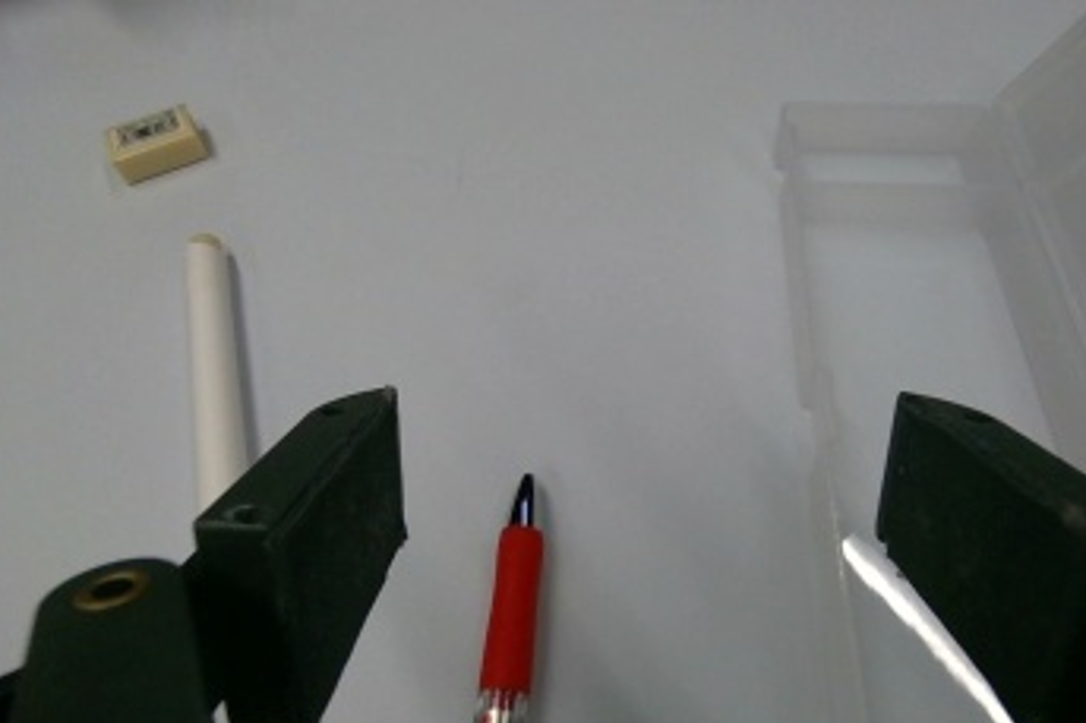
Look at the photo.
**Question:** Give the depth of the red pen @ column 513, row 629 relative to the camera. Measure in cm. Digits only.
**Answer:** 16

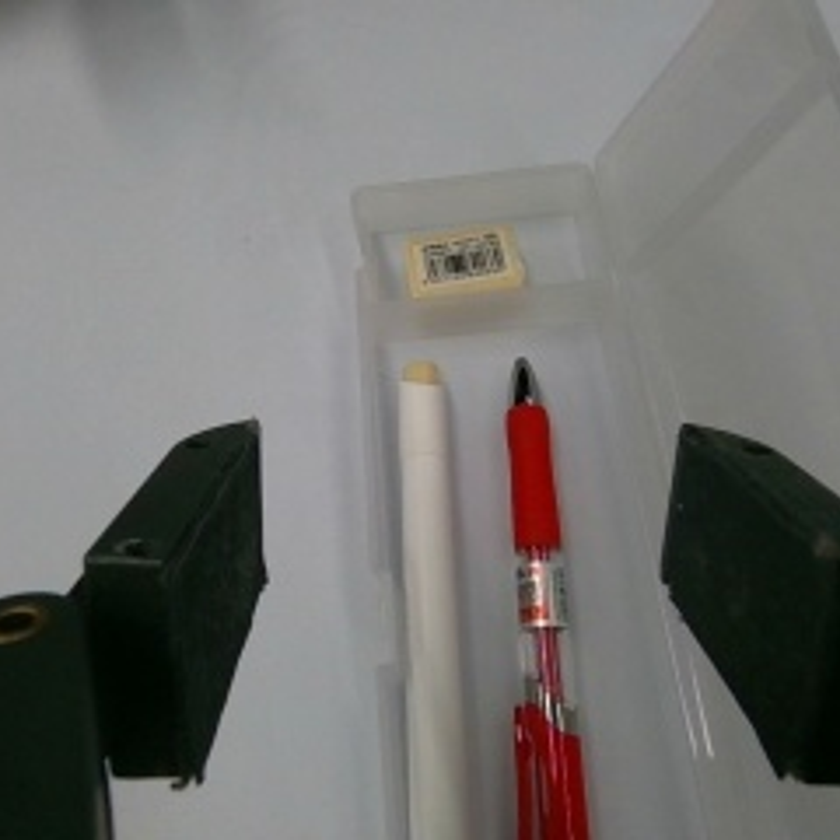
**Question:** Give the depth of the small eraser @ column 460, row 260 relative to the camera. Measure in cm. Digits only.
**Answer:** 22

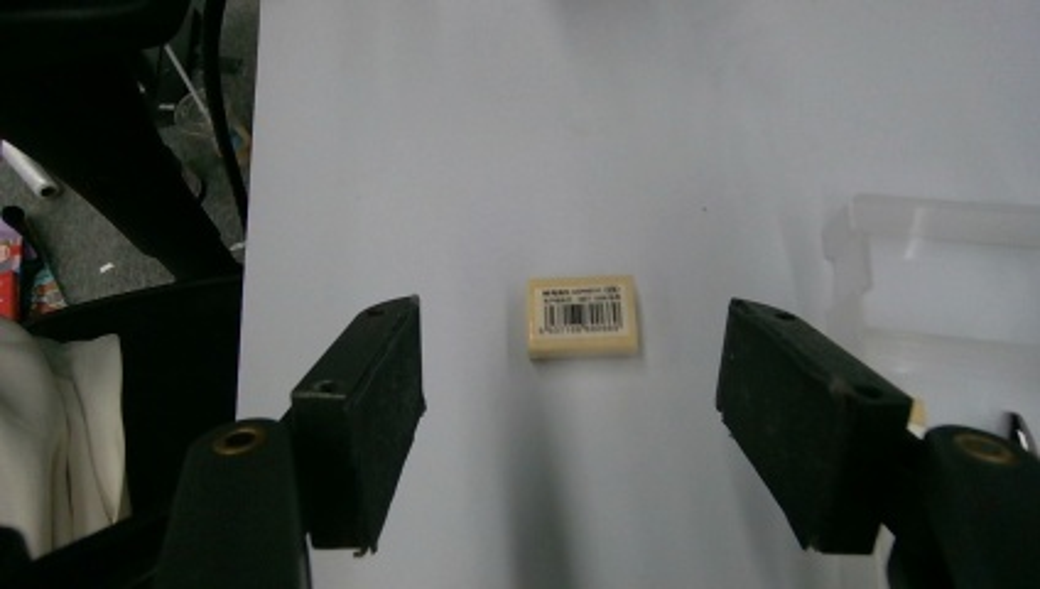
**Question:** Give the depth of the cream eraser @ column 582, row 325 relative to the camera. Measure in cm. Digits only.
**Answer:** 16

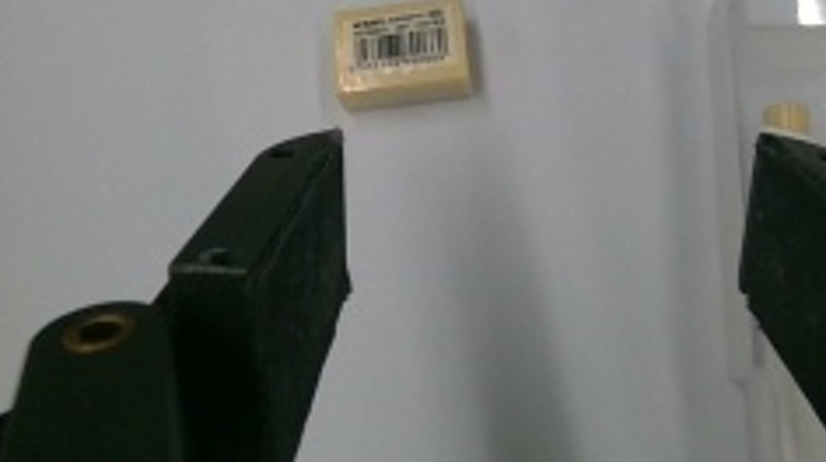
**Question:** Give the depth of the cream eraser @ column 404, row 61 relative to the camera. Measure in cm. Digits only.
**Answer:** 18

